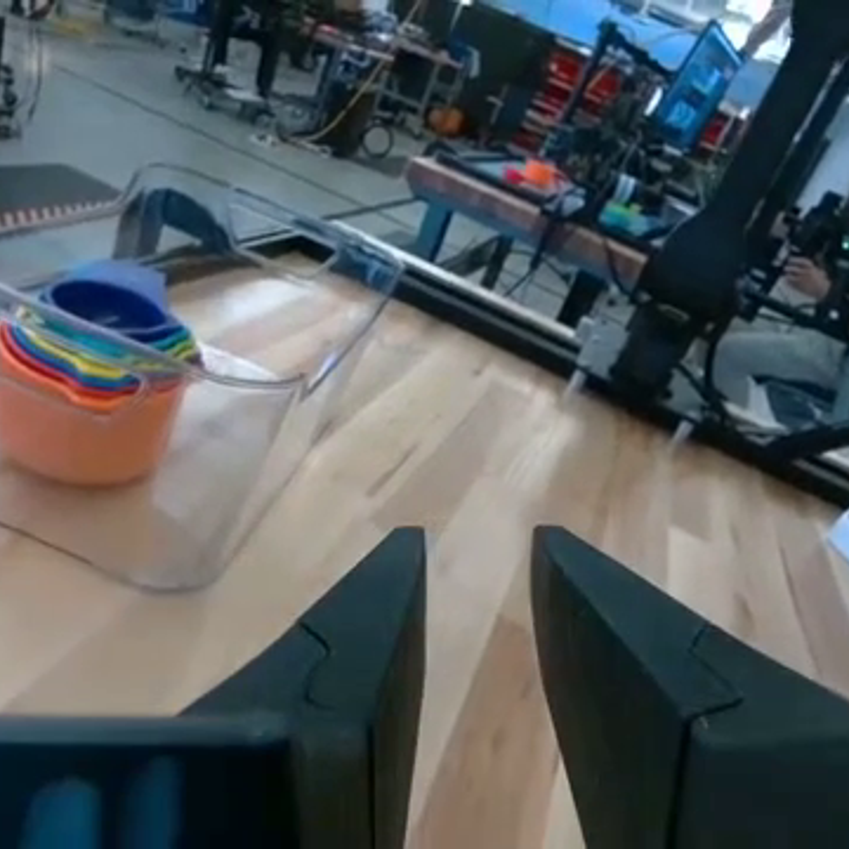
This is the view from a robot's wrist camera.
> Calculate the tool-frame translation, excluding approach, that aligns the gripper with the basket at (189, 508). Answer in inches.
4.4 in to the left, then 3.6 in down
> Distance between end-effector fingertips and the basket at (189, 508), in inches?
9.9 in
